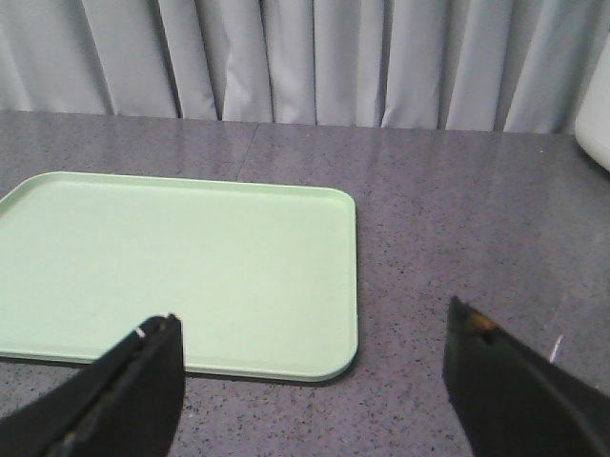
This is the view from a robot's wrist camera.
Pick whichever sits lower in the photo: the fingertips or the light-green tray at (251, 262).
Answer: the fingertips
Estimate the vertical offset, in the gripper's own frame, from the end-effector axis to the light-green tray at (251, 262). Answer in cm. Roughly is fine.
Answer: 12 centimeters down
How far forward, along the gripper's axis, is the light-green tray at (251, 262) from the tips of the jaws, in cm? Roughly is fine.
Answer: approx. 30 centimeters
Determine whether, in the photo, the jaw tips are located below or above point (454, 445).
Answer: above
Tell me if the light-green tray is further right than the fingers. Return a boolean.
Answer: false
